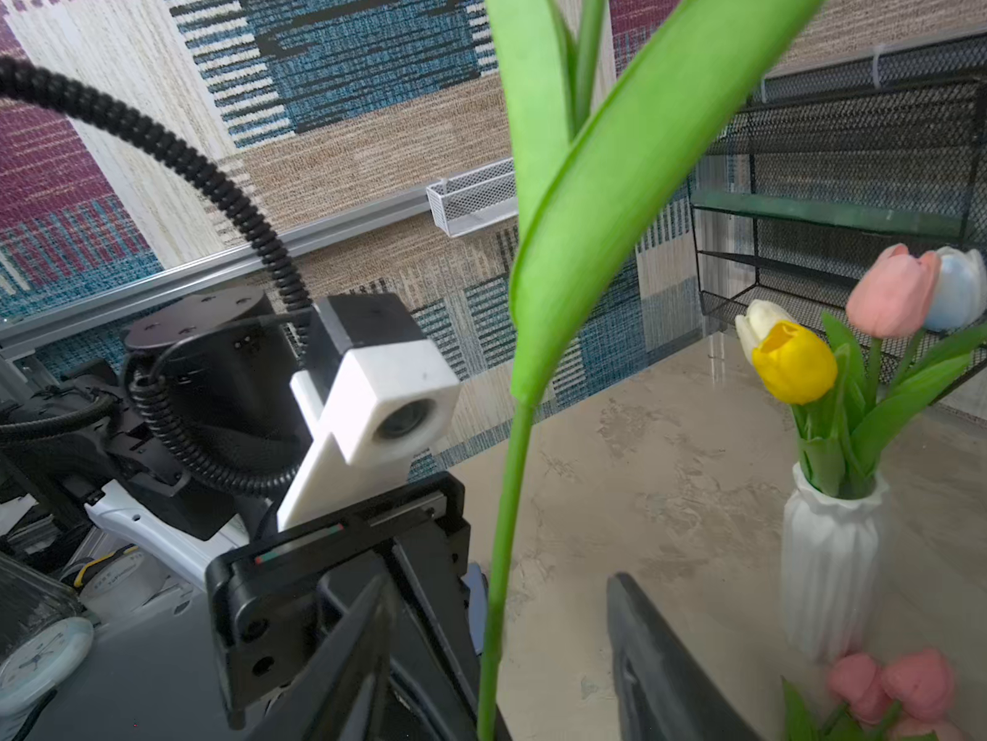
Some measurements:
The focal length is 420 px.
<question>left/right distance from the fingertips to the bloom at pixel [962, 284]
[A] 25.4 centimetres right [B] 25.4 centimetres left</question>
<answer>A</answer>
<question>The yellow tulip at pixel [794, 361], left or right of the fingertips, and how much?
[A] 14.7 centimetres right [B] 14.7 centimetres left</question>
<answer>A</answer>
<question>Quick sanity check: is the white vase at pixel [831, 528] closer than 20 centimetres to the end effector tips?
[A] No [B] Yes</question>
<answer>A</answer>
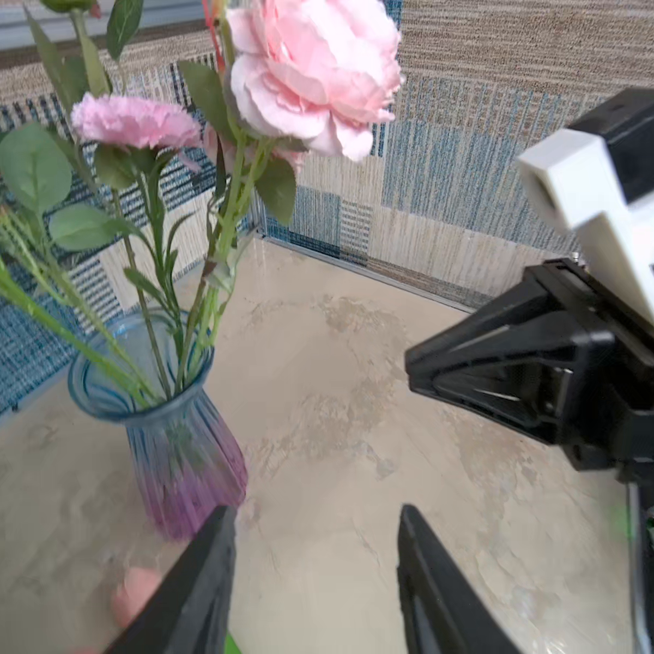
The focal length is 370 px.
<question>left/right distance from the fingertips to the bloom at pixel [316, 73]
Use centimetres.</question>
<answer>0.1 centimetres left.</answer>
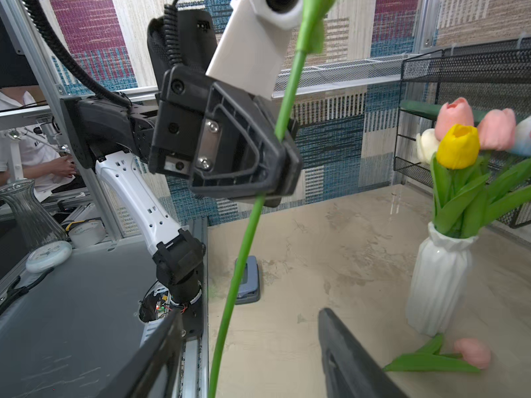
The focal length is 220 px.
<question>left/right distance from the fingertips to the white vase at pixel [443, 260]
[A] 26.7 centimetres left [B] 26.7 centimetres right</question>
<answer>B</answer>
